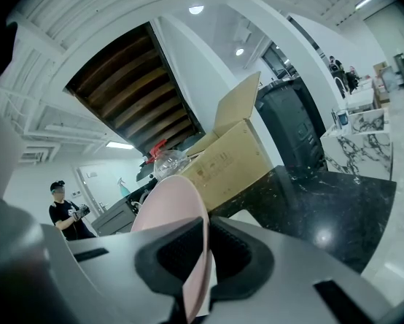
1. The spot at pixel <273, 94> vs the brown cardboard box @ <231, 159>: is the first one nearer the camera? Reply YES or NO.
NO
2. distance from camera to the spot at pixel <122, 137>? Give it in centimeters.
170
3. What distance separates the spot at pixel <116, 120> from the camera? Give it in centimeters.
152
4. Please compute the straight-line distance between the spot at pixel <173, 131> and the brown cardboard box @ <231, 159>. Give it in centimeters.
203
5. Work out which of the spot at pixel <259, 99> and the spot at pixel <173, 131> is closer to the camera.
spot at pixel <259, 99>
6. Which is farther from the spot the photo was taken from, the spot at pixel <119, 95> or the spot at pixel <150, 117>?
spot at pixel <150, 117>
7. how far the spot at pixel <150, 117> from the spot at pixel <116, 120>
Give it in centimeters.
58
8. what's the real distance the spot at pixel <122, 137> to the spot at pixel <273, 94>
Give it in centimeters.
222
